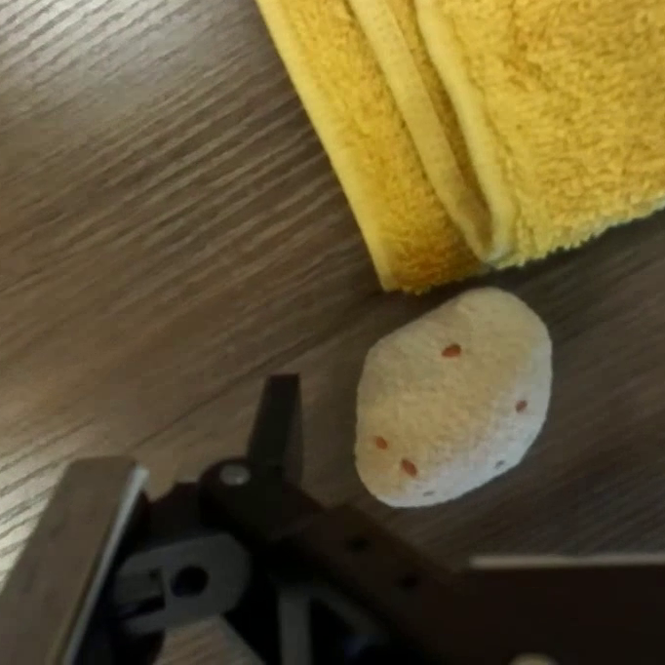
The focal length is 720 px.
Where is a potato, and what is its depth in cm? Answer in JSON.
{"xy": [454, 403], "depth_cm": 15.6}
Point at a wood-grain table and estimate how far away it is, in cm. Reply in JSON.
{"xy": [10, 207], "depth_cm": 17.3}
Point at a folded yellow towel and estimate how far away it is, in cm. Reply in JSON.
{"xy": [645, 89], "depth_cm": 15.5}
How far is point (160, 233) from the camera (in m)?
0.17
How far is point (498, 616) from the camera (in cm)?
7.8
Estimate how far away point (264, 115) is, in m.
0.17
